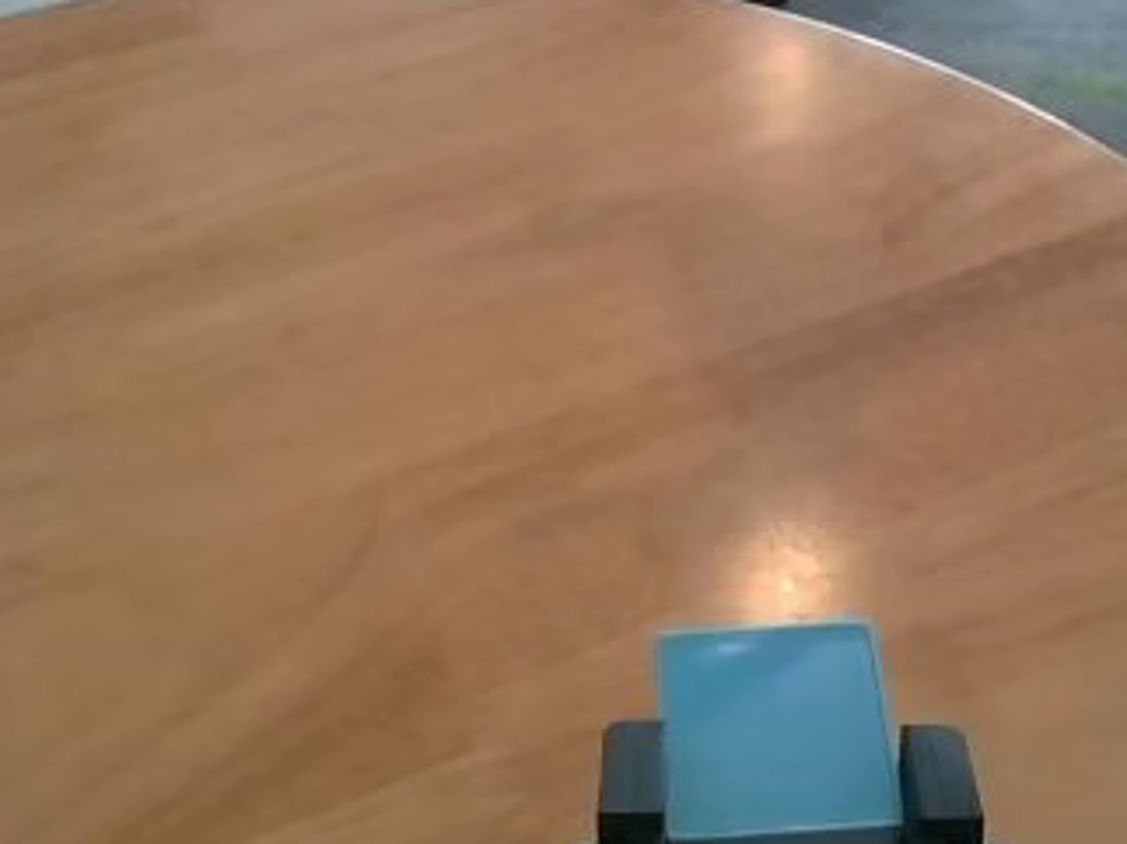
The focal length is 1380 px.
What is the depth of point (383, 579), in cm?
30.8
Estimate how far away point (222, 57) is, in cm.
42.8
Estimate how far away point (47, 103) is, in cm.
41.4
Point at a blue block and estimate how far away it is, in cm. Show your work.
Position in the image: (778, 733)
Opposite edges: (668, 779), (895, 765)
Size in the image = √((895 - 668)² + (779 - 765)²) = 227 px
Real size ≈ 2.9 cm
Depth = focal length × real size / size in the image = 1380 × 2.9 / 227 = 17.6 cm
